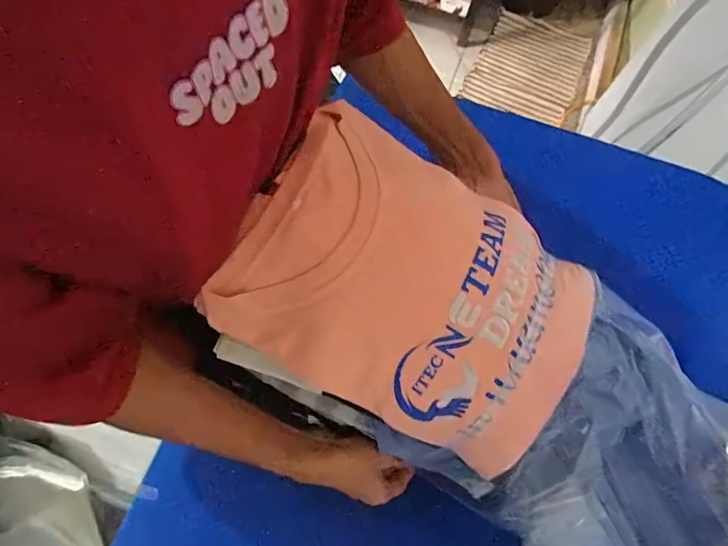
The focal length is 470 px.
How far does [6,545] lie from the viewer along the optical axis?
963mm

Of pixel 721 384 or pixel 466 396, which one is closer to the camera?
pixel 466 396

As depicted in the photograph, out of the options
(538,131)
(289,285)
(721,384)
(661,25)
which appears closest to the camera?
(289,285)

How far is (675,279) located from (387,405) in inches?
22.12

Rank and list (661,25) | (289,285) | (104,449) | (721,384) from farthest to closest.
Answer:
(661,25) → (104,449) → (721,384) → (289,285)

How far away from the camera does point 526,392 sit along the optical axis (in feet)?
1.303

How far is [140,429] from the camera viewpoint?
377 mm

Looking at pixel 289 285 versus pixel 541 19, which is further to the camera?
pixel 541 19

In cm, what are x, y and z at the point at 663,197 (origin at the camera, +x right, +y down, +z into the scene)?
(46.6, -11.7, 74.5)

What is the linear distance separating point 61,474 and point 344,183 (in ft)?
2.869

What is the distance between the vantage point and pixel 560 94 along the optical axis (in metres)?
1.838

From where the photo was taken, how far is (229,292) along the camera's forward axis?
1.239 feet

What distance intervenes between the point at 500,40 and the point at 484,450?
1.889 m

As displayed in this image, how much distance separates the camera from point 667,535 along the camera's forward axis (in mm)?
512

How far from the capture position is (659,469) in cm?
52.2

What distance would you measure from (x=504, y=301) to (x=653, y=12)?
1827 mm

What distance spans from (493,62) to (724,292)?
4.860 ft

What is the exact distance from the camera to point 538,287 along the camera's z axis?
1.369ft

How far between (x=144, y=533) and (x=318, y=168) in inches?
17.05

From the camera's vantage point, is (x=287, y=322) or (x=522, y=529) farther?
(x=522, y=529)

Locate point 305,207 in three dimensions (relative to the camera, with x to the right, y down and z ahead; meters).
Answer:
(-0.049, -0.054, 0.386)

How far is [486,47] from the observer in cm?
186.8

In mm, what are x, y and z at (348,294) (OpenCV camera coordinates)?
(-13, 18, 377)
